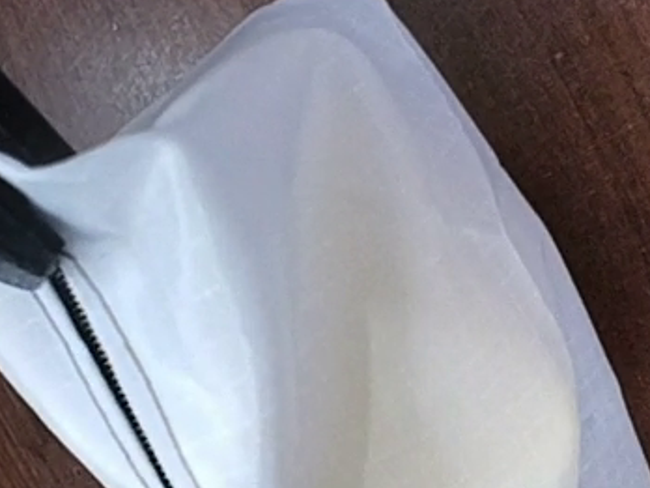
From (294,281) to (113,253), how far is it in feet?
0.087

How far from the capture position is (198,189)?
0.257 feet

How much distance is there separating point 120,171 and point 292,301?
0.031m

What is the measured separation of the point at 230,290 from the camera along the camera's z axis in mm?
81

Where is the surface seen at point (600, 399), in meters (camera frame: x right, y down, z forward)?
(0.074, 0.041, 0.155)

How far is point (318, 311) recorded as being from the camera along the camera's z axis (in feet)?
0.306

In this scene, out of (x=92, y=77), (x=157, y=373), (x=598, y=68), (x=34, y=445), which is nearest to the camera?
(x=157, y=373)

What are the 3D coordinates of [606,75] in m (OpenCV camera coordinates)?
(0.071, -0.041, 0.144)

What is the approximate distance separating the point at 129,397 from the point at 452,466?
0.055 meters

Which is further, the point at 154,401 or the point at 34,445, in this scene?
the point at 34,445

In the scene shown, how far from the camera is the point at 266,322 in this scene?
85 millimetres

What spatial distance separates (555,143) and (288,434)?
0.343 feet

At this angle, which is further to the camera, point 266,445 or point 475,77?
point 475,77

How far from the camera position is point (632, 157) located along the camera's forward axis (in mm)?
145

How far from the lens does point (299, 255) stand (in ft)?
0.303

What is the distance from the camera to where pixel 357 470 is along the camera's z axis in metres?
0.095

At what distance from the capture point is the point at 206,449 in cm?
8.2

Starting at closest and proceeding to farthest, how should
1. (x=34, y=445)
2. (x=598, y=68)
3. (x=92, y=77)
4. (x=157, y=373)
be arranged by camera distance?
(x=157, y=373) → (x=598, y=68) → (x=92, y=77) → (x=34, y=445)

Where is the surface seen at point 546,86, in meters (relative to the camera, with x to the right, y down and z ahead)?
(0.056, -0.039, 0.150)

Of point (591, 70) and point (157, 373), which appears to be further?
point (591, 70)

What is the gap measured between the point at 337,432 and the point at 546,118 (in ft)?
0.325

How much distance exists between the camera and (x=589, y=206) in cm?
15.1

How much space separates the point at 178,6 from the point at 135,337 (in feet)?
0.431
